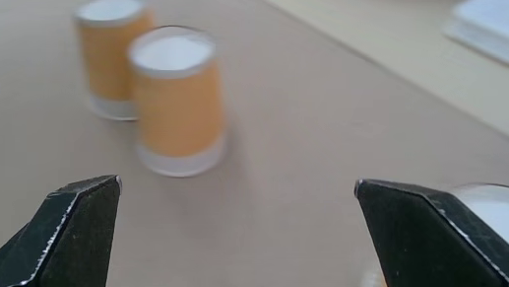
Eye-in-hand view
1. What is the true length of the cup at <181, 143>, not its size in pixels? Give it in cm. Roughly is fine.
10 cm
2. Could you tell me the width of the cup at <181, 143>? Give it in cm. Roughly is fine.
6 cm
